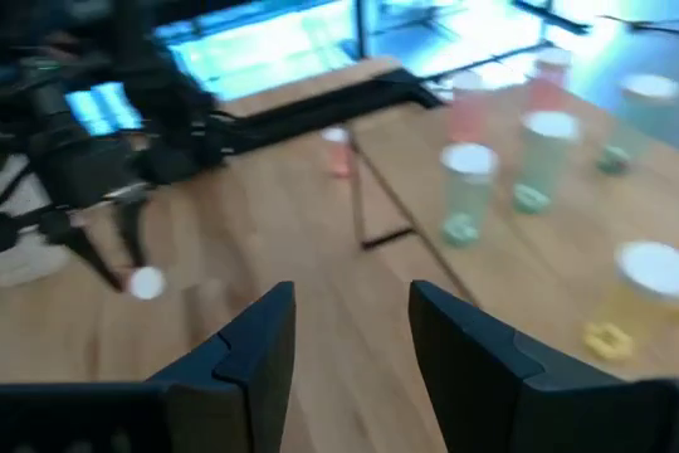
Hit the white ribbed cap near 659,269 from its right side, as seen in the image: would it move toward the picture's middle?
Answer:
Yes
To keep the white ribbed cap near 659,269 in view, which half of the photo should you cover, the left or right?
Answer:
Left
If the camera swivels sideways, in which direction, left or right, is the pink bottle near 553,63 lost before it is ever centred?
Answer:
Left
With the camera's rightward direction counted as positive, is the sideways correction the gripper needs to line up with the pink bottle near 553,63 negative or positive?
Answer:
Positive
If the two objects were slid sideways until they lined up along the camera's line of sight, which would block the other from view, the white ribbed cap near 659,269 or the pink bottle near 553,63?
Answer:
The white ribbed cap
